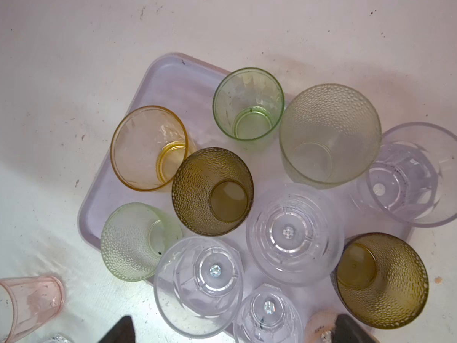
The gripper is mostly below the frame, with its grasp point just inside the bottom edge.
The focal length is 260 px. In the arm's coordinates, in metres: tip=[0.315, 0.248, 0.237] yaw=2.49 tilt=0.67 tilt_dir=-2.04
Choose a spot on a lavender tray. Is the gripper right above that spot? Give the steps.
Lavender tray: at (165, 82)
Spot straight below the gripper: (261, 267)
Offset right in the picture ≈ -0.135 m
Offset up in the picture ≈ 0.239 m
Picture right, in the arm's axes = (cos(yaw), sin(yaw)) = (cos(2.49), sin(2.49)) = (-0.795, 0.606)
Picture up, in the arm's axes = (-sin(yaw), cos(yaw)) = (-0.606, -0.795)
Move = offset right × picture right + offset up × picture up = -0.135 × (-0.795, 0.606) + 0.239 × (-0.606, -0.795) = (-0.038, -0.272) m
New position = tip + move = (0.315, 0.248) + (-0.038, -0.272) = (0.277, -0.024) m
Distance to move = √((-0.038)² + (-0.272)²) = 0.275 m
Lined up (within 0.02 m)? 0.275 ≥ 0.02, so no
